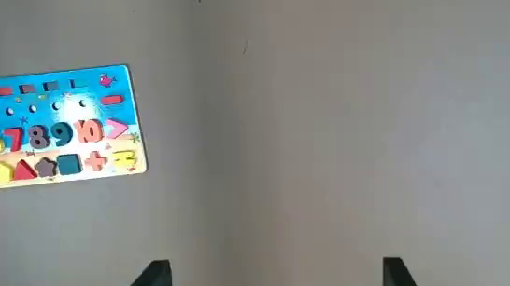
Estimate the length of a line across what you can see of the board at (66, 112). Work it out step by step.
True size ≈ 18.0 cm
Opposite edges: (62, 71), (74, 180)
Size in the image = √((74 - 62)² + (180 - 71)²) = 110 px
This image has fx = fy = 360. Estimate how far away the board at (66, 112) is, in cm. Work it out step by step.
Distance = focal length · true size / size in the image = 360 · 18.0 / 110 = 58.9 cm
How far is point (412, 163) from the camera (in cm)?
59.9
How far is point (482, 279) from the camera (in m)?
0.638
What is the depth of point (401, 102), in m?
0.580
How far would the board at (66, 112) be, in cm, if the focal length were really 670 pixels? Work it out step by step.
Distance = focal length · true size / size in the image = 670 · 18.0 / 110 = 109.6 cm
